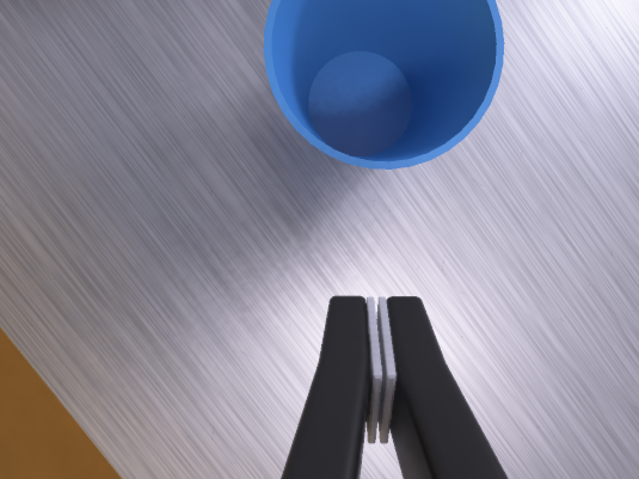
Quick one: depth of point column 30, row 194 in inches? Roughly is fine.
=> About 11in
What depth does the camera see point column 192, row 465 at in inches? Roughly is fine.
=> About 11in
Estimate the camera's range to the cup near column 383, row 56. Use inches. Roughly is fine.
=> About 11in
